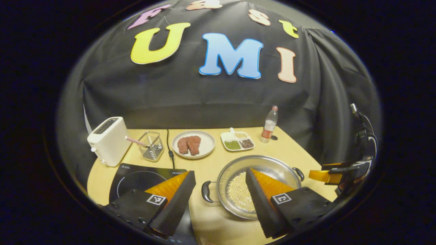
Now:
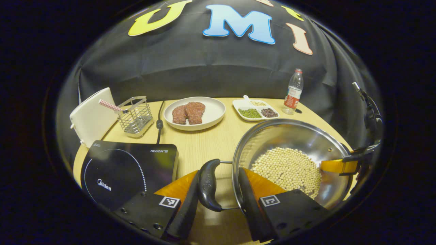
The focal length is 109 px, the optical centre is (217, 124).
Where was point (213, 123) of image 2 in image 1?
[206, 154]
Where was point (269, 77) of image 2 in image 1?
[252, 111]
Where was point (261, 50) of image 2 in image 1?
[247, 85]
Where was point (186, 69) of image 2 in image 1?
[185, 106]
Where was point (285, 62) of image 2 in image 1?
[268, 95]
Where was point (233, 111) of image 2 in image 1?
[221, 143]
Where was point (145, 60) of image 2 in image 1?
[151, 94]
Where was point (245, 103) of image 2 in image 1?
[230, 136]
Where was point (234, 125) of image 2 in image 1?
[220, 154]
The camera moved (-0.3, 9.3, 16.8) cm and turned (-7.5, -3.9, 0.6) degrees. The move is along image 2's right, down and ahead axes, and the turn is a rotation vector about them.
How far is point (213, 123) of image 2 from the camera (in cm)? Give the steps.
Same point in image 1: (206, 154)
Lens distortion: too large to triangulate
Estimated depth ≈ 31.5 cm
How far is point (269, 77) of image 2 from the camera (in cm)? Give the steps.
Same point in image 1: (252, 111)
Lens distortion: too large to triangulate
Estimated depth ≈ 48.2 cm
